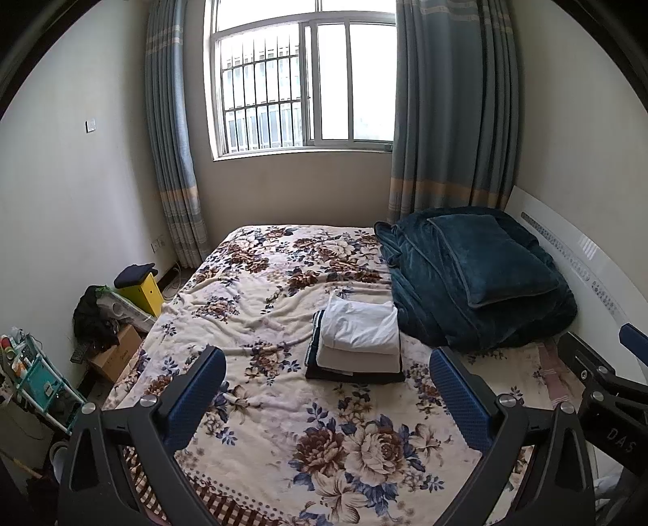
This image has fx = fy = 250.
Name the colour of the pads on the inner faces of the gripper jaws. Dark blue
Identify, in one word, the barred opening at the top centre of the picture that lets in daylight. Window
From the camera, how far is the spot at (228, 230)? Roughly is fine. Roughly 1797 mm
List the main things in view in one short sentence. There is a bed with a floral sheet, a dark teal blanket and pillow, a folded stack of cloth, a window with curtains, and some boxes and clutter by the left wall.
The spot at (421, 361): more than 2000 mm from the lens or not? No
Can you tell how much farther the camera is from the yellow box @ (148, 293) than from the bed @ (259, 413)? Roughly is fine. Roughly 672 mm
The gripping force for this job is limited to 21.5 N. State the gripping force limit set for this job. 21.5 N
Taking depth into account, what's the distance between the bed @ (259, 413) and the yellow box @ (148, 293)? Roughly is fine. Roughly 1152 mm
